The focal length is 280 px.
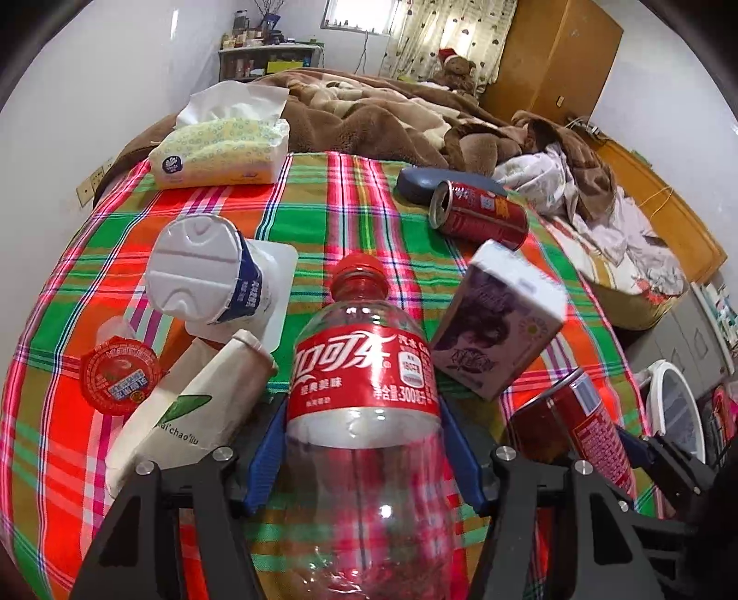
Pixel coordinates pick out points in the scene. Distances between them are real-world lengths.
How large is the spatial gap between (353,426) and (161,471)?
0.210 ft

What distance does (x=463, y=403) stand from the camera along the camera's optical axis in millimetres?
150

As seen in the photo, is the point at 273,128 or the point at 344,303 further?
the point at 273,128

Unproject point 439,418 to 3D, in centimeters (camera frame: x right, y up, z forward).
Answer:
(2.6, -3.3, 9.5)

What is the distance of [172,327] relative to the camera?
139 millimetres

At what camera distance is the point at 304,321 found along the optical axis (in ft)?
0.527

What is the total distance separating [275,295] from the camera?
14.2cm

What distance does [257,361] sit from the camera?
0.093 meters

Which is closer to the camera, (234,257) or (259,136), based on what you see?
(234,257)

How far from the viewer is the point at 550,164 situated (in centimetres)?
53.7

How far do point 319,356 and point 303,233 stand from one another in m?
0.140

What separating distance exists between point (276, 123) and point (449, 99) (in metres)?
1.258

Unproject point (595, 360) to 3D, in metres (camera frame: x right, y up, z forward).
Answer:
(0.209, -0.033, 0.195)

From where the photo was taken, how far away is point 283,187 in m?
0.240

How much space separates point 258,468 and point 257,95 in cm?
32.3

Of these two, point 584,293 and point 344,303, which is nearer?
point 344,303

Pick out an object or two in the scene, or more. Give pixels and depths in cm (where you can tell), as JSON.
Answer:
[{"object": "beige carton", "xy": [194, 406], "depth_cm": 7.6}, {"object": "dark case", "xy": [415, 183], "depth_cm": 25.2}, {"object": "tissue pack", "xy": [222, 153], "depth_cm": 20.0}, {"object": "white yogurt cup", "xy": [203, 277], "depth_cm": 9.2}, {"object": "purple box", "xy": [498, 323], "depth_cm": 11.6}, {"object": "red-lidded jelly cup", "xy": [120, 374]}]

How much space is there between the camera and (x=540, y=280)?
0.375ft
